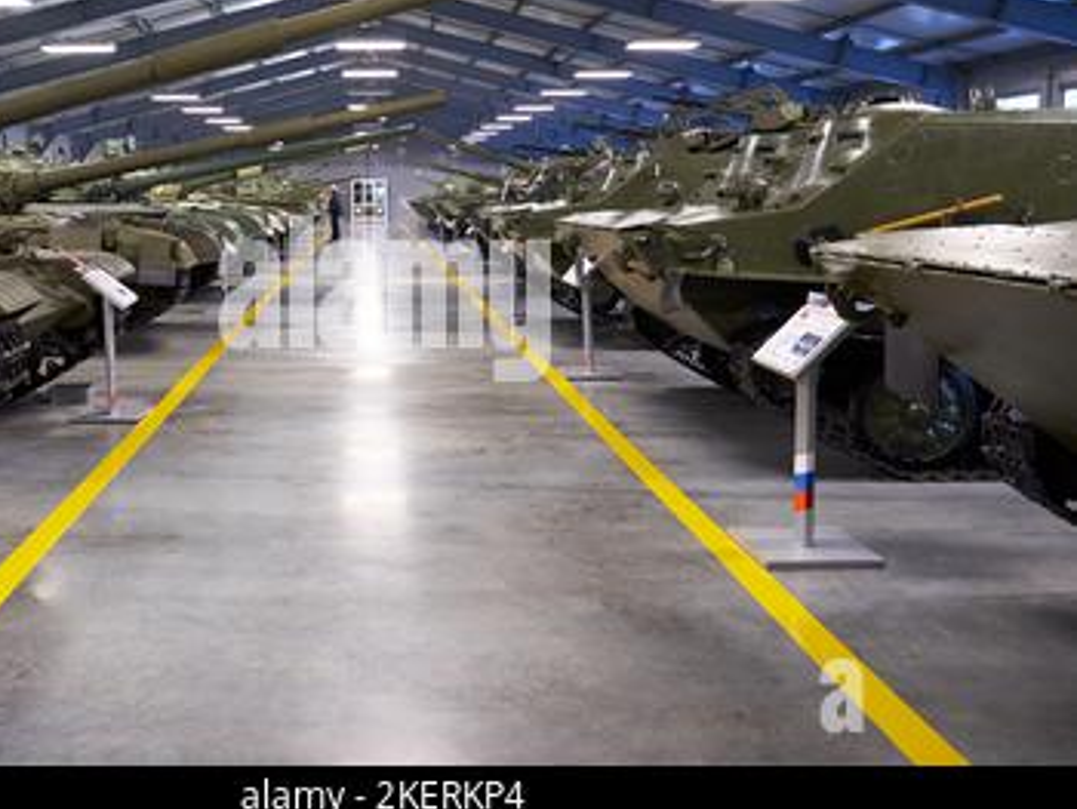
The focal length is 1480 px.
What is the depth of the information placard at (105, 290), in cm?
978.1
